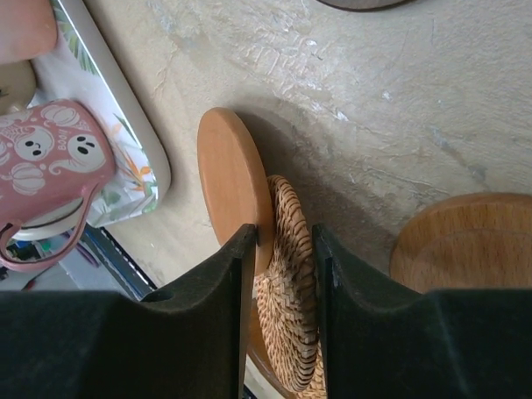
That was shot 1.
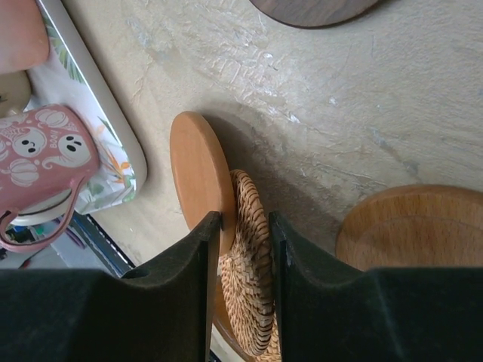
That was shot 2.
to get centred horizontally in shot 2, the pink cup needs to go right.
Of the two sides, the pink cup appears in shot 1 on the left.
